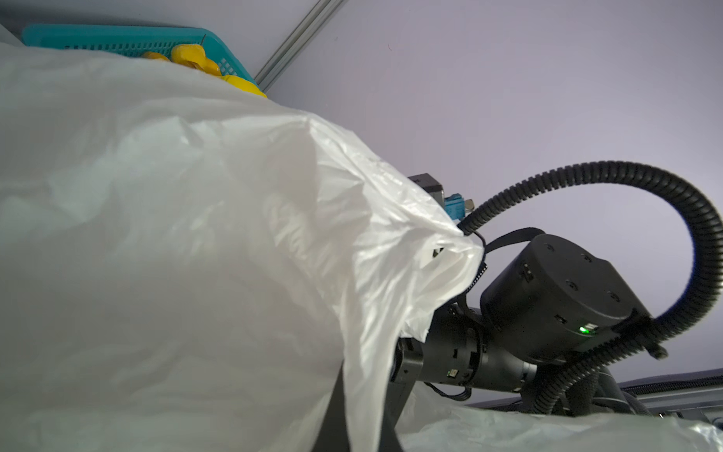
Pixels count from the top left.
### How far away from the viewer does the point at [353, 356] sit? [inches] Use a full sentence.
Seen from the camera, the point at [353, 356] lies at a depth of 3.5 in.

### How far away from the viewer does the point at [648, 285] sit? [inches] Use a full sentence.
Seen from the camera, the point at [648, 285] lies at a depth of 19.9 in.

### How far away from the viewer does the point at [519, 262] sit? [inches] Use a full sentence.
Seen from the camera, the point at [519, 262] lies at a depth of 6.4 in.

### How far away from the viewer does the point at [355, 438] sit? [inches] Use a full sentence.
Seen from the camera, the point at [355, 438] lies at a depth of 2.4 in.

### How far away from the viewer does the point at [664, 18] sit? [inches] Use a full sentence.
Seen from the camera, the point at [664, 18] lies at a depth of 16.6 in.

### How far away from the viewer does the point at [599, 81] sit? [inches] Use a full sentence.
Seen from the camera, the point at [599, 81] lies at a depth of 18.4 in.

